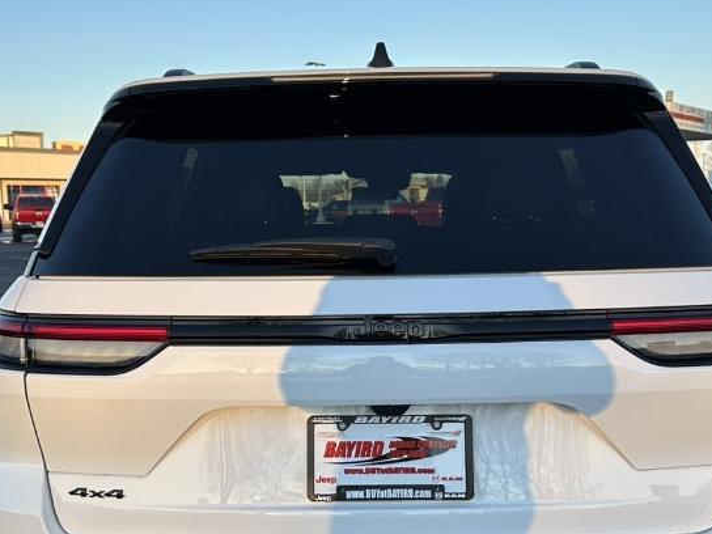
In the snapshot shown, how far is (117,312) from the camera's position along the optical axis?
1.98 metres

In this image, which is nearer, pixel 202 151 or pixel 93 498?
pixel 93 498

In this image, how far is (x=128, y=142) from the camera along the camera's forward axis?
2371mm

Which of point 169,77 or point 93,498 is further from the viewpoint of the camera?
point 169,77

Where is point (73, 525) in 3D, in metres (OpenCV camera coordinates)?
(-0.64, 0.58, 2.01)

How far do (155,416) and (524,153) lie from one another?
115 centimetres

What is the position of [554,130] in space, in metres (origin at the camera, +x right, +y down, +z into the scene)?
(0.51, -0.35, 2.37)

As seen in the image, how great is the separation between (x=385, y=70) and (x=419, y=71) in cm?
9

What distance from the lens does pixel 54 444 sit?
2.01 m

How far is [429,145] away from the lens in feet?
7.74

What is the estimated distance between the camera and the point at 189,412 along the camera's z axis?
195 centimetres

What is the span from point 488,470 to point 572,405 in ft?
0.76

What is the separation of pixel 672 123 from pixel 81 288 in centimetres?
155

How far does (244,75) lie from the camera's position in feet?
7.70

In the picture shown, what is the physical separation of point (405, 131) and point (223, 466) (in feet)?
3.16

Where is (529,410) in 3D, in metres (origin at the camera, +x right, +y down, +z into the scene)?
(0.38, 0.31, 1.96)

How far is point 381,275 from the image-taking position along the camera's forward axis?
198 centimetres

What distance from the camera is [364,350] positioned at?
1.92 metres

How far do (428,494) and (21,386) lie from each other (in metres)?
0.94

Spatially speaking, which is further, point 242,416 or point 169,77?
point 169,77

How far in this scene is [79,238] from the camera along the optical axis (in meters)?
2.17
